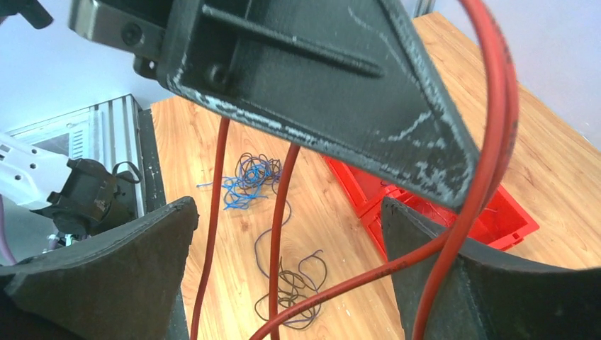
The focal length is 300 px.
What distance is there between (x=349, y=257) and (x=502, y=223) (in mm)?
214

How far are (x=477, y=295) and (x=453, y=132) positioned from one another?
3.5 cm

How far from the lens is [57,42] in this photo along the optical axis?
1.752ft

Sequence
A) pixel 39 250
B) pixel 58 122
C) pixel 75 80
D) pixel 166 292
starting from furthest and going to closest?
pixel 58 122, pixel 75 80, pixel 39 250, pixel 166 292

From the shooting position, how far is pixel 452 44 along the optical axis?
26.24 inches

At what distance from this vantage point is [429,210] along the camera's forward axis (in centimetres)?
46.9

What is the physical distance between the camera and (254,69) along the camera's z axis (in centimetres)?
8.6

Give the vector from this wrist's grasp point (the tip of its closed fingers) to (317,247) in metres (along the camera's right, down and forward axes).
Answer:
(0.036, 0.101, 0.309)

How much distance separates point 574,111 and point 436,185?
2.093 feet

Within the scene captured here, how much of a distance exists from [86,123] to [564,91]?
35.94 inches

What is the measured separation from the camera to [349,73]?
7.6 centimetres

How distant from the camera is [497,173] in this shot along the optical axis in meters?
0.067

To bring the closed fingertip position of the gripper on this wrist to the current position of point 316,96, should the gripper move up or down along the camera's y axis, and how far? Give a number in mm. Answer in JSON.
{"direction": "up", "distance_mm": 37}

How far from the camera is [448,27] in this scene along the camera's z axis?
70.0 centimetres

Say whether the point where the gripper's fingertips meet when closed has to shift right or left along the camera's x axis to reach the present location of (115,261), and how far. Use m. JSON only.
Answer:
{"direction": "left", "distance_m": 0.044}

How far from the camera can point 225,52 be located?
8.5 centimetres

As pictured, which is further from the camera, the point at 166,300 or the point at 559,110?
the point at 559,110

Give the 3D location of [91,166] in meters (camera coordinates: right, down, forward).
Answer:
(-0.274, -0.002, 0.400)

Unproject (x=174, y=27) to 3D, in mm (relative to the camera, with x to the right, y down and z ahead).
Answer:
(-33, -37, 80)

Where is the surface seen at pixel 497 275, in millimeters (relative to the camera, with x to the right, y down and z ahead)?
(38, 21, 58)

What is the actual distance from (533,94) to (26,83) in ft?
3.163

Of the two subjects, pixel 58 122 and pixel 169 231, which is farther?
pixel 58 122

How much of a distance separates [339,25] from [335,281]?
40.9 centimetres

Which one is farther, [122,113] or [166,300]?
[122,113]

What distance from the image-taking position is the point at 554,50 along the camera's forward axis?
51.4 cm

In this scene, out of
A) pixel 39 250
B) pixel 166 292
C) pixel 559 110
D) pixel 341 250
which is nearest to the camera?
pixel 166 292

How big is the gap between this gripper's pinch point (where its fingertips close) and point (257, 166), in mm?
392
